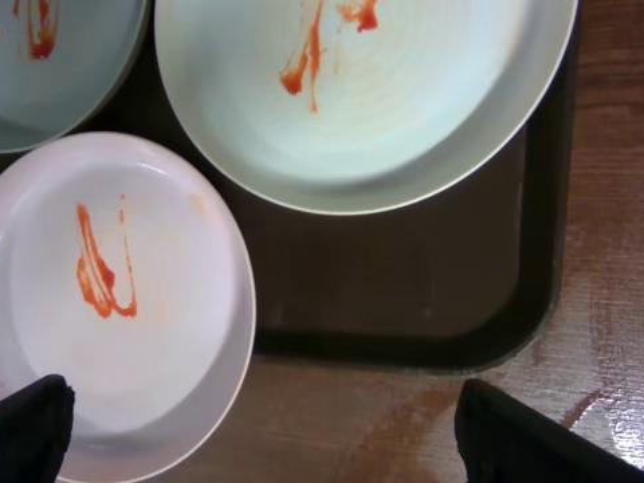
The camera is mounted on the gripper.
fingertip-to-brown tray located at (400, 295) distance	14.9 cm
